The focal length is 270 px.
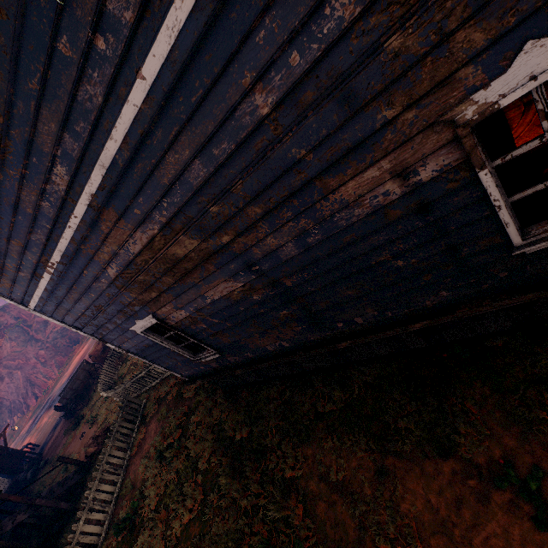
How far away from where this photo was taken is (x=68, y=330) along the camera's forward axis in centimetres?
4238

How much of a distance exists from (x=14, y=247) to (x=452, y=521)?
23.2ft

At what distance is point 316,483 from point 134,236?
506 centimetres

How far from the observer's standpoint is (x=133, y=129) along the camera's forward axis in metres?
2.43

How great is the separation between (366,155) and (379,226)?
30.3 inches

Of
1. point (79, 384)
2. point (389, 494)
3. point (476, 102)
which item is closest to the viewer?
point (476, 102)

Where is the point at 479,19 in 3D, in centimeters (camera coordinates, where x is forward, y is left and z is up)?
(159, -120, 148)

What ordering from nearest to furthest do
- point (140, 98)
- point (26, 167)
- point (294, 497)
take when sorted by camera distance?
point (140, 98) < point (26, 167) < point (294, 497)

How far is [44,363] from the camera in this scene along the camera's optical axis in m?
40.5

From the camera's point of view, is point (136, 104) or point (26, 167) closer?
point (136, 104)

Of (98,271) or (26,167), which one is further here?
(98,271)

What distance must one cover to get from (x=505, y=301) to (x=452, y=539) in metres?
2.94

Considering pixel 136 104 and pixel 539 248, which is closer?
pixel 136 104

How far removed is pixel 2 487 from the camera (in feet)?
56.4

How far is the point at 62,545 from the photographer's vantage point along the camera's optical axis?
9.50m

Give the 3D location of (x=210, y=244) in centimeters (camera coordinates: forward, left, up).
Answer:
(339, 79, 37)

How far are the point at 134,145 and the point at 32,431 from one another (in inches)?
1561

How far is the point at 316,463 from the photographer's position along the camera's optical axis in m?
4.99

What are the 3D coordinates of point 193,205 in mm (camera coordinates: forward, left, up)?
(2986, 882, 742)

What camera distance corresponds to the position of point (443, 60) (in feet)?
5.73

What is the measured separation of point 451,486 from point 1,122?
6.48 m

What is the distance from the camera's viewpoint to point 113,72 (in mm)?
2105

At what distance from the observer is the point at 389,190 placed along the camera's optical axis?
8.10ft
